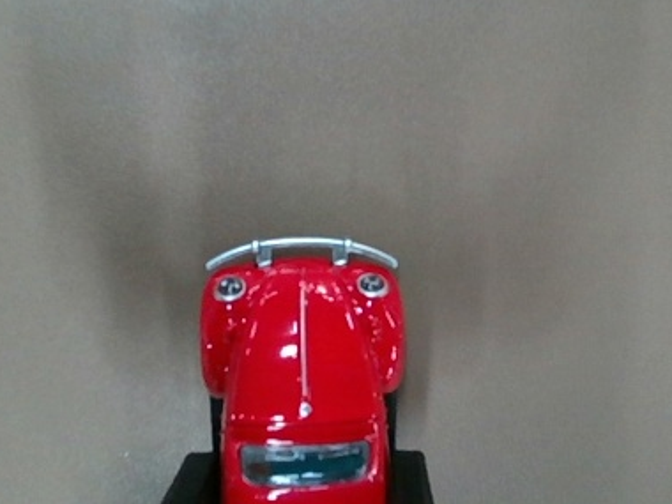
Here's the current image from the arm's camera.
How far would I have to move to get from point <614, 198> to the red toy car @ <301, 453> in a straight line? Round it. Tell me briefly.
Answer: The 3D distance between point <614, 198> and the red toy car @ <301, 453> comes to 10cm.
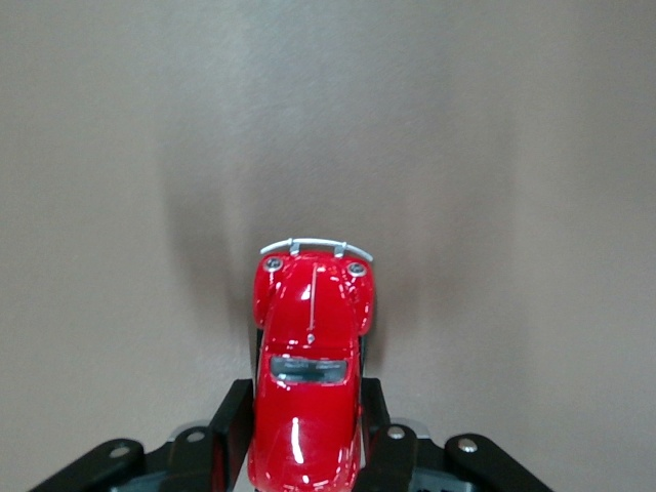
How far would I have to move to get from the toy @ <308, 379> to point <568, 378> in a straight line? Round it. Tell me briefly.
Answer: The 3D distance between the toy @ <308, 379> and point <568, 378> comes to 12cm.
